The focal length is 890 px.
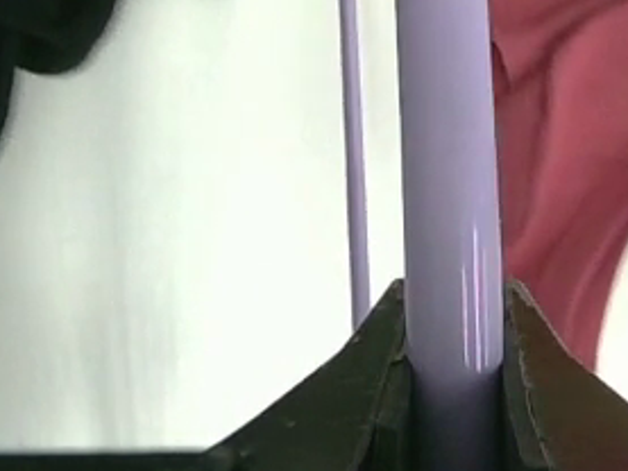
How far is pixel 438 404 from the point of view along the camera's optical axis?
102mm

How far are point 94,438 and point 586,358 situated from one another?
195 mm

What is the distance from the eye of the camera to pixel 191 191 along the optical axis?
355mm

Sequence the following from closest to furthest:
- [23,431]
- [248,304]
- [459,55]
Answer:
1. [459,55]
2. [23,431]
3. [248,304]

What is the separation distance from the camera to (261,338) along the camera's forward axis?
0.360 meters

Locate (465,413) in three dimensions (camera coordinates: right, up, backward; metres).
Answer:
(0.017, -0.020, -0.101)

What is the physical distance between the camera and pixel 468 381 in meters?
0.101

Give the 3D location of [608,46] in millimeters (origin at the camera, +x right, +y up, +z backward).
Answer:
(131, 84, -377)

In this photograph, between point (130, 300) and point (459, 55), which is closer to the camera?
point (459, 55)

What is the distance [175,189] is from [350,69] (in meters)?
0.087

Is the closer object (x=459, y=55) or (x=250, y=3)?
(x=459, y=55)

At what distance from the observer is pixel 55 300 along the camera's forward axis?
338 millimetres

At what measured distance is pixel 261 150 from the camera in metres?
0.364

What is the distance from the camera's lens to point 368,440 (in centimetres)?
8.0

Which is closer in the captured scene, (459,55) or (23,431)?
(459,55)

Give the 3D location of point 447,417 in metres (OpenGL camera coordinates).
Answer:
(0.015, -0.021, -0.101)

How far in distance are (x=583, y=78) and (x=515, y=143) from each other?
43mm

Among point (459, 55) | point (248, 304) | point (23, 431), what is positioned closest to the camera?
point (459, 55)

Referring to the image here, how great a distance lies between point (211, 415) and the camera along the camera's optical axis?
35.3 cm

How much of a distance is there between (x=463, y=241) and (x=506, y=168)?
0.282 meters

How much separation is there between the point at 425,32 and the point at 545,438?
5.1 centimetres

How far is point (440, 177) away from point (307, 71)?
0.275 meters

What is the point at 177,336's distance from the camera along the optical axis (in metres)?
0.351
